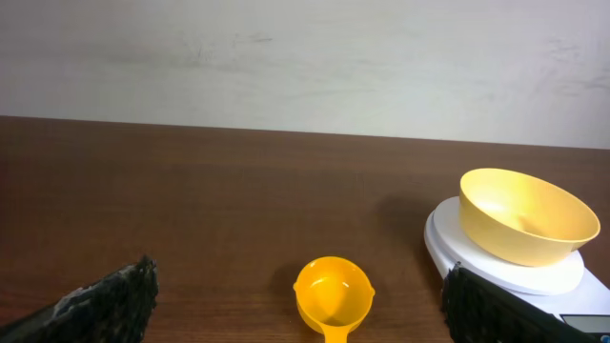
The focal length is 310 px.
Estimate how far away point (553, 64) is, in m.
0.578
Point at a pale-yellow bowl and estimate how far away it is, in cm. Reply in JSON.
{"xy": [526, 220], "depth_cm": 33.9}
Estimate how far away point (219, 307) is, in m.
0.274
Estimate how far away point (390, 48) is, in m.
0.553
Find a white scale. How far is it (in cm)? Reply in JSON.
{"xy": [559, 287], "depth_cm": 27.9}
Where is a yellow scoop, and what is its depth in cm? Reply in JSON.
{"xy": [334, 289], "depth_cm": 28.3}
